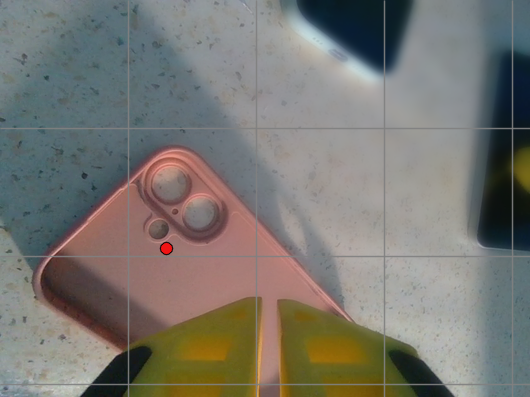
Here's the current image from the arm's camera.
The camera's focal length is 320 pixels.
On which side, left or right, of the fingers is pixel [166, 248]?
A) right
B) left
B

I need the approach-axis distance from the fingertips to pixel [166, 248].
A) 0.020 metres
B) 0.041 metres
B

